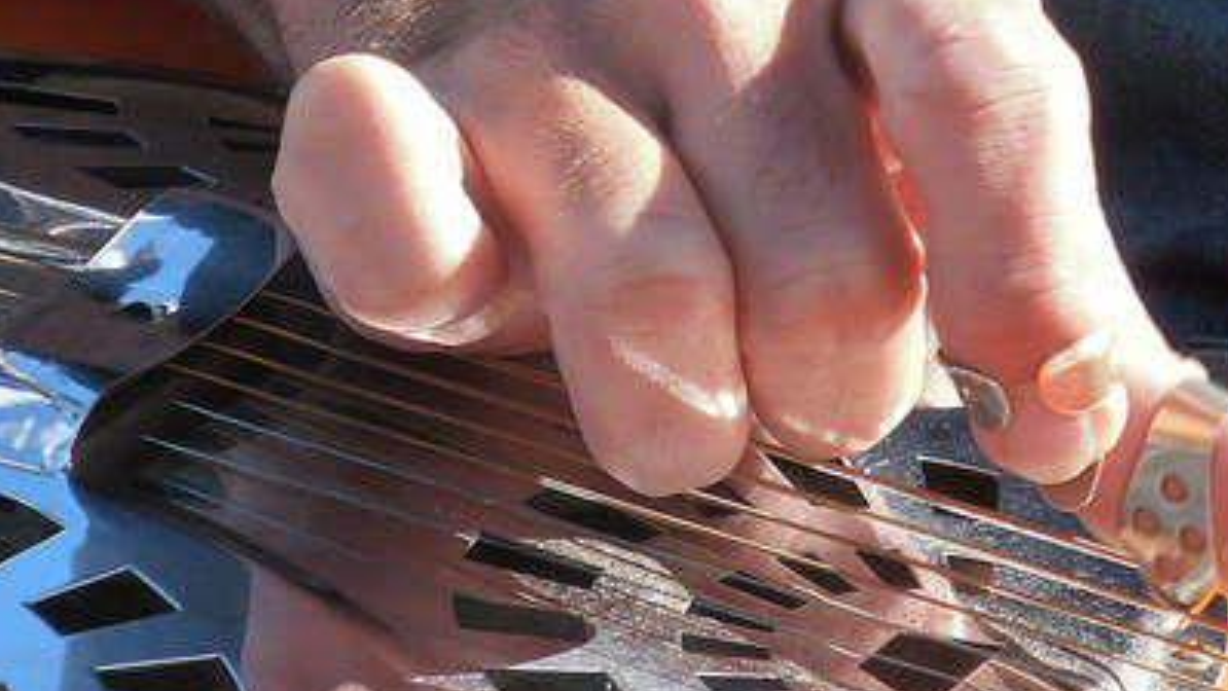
camera range to the finger slide ring at x=1177, y=495	17.3 inches.
